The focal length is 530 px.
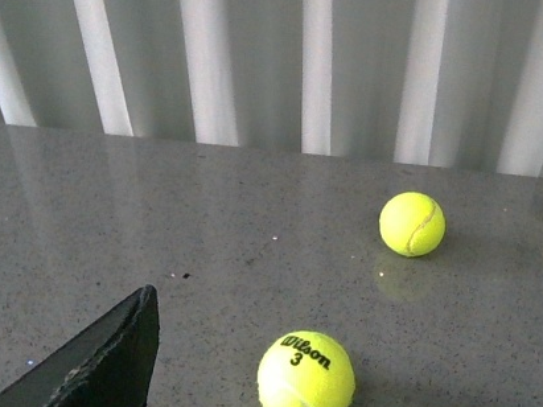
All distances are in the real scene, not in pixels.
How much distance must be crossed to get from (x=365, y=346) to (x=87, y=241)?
1.023ft

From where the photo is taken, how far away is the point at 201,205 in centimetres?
63.3

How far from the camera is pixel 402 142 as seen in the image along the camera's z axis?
71.3 centimetres

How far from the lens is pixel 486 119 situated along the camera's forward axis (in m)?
0.671

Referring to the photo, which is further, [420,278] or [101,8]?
[101,8]

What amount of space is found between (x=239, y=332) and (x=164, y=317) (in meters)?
0.069

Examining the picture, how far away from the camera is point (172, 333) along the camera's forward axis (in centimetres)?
45.8

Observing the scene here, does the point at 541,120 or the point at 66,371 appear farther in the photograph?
the point at 541,120

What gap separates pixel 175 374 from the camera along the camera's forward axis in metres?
0.422

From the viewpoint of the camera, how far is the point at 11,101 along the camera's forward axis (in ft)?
2.697

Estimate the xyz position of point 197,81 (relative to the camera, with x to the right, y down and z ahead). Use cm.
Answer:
(-9.9, -16.6, 72.8)

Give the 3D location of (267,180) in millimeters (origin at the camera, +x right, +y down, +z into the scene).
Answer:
(-4, -30, 683)

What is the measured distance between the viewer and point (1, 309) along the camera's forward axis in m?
0.488

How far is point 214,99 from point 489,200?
1.275 feet

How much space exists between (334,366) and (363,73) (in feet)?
1.404

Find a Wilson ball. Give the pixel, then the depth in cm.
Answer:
(305, 378), 34.4 cm

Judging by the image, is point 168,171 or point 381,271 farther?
point 168,171

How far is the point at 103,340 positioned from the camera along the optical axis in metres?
0.084
